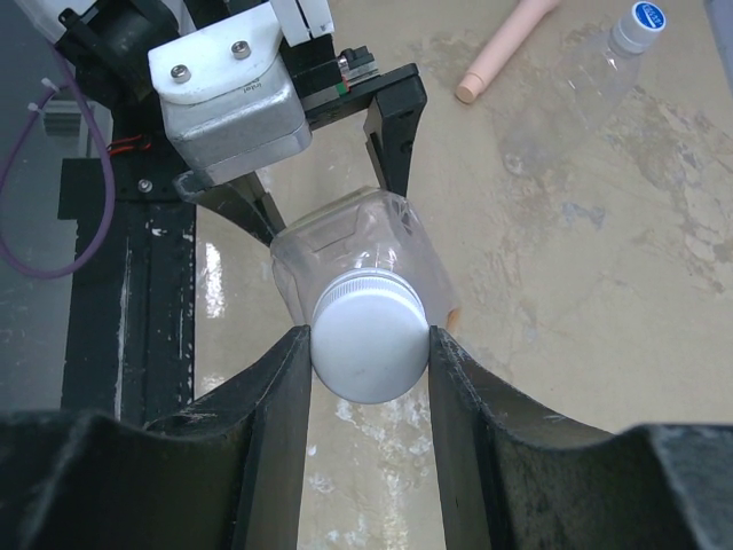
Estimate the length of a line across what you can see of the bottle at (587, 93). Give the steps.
Real span ≈ 6.8 cm
Opposite edges: (556, 66), (611, 113)
Span in the image = sqrt((611 - 556)^2 + (113 - 66)^2) = 72 px
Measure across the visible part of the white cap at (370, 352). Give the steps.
Real span ≈ 4.3 cm
Opposite edges: (370, 269), (370, 402)
Span in the image = 402 - 269 = 133 px
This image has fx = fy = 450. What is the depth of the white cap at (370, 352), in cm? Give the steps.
Distance = focal length * real span / span in the image = 450 * 4.3 / 133 = 14.5 cm
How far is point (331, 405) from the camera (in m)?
0.44
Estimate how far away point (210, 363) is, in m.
0.43
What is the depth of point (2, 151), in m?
0.45
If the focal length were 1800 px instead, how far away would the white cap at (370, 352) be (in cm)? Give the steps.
Distance = focal length * real span / span in the image = 1800 * 4.3 / 133 = 58.2 cm
